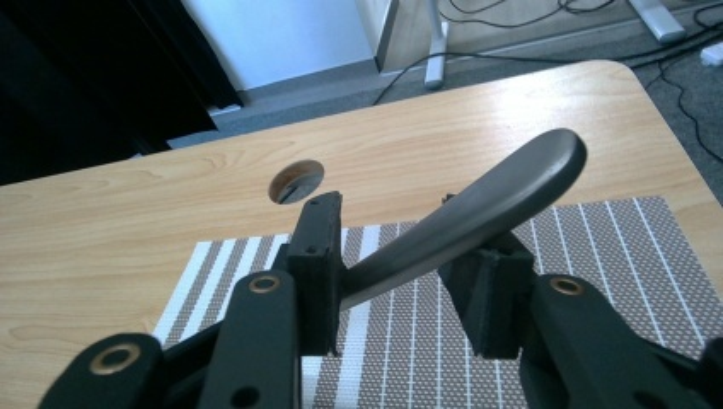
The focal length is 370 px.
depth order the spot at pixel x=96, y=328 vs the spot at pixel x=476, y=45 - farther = spot at pixel x=476, y=45
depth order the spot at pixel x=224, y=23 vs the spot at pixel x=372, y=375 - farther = spot at pixel x=224, y=23
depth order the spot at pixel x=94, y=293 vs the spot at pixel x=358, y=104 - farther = spot at pixel x=358, y=104
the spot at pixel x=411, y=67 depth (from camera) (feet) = 5.1
